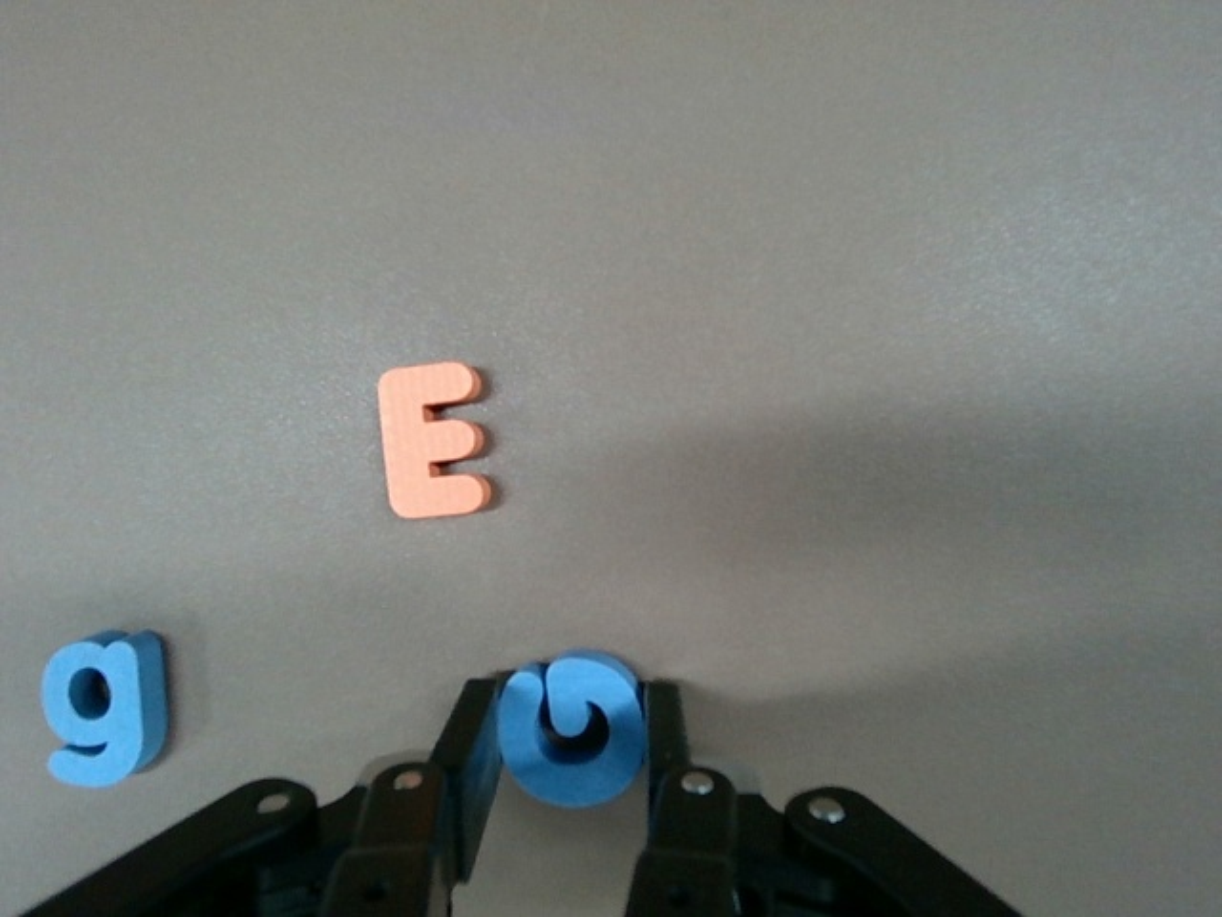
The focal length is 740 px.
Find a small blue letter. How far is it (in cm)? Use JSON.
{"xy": [104, 682], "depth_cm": 16.9}
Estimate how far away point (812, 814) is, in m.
0.11
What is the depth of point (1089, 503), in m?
0.15
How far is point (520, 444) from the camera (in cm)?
15.9
